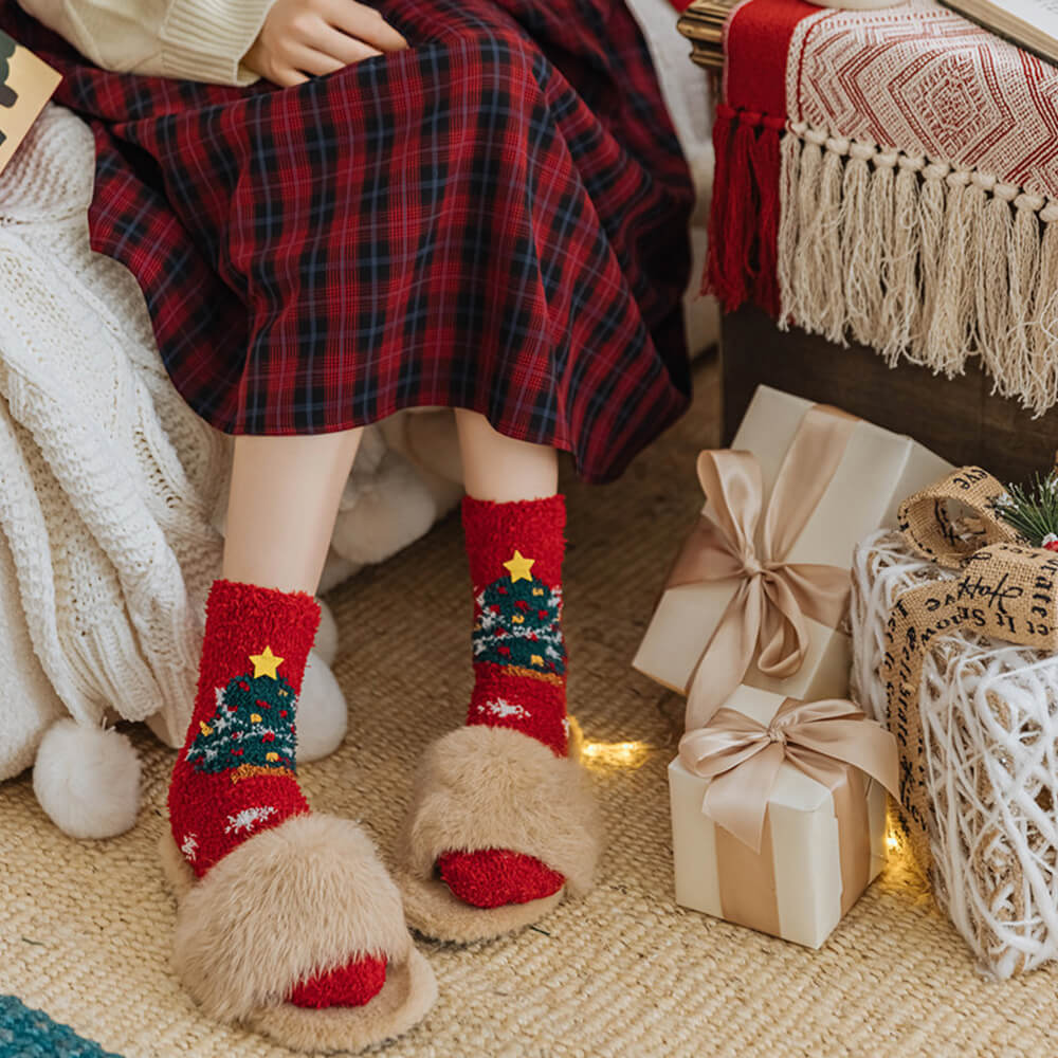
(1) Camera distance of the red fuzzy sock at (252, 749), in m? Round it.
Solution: 1.28m.
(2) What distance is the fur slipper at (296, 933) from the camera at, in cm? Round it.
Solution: 119cm.
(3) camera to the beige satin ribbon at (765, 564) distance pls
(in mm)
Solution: 1385mm.
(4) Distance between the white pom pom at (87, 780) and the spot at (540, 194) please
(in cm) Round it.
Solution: 48cm.
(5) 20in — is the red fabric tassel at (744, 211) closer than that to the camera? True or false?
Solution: False.
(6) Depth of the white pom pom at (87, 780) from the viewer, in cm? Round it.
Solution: 135cm.
